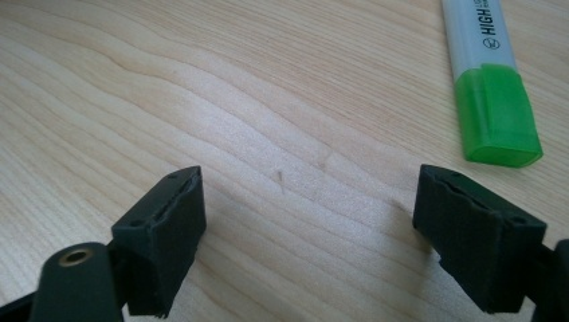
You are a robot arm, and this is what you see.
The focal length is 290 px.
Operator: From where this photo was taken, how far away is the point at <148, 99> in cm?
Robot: 13.5
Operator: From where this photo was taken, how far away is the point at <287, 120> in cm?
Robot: 12.9
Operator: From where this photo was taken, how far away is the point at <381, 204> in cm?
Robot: 10.9
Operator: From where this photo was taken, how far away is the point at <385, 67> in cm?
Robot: 14.4
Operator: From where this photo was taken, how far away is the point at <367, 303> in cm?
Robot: 9.3
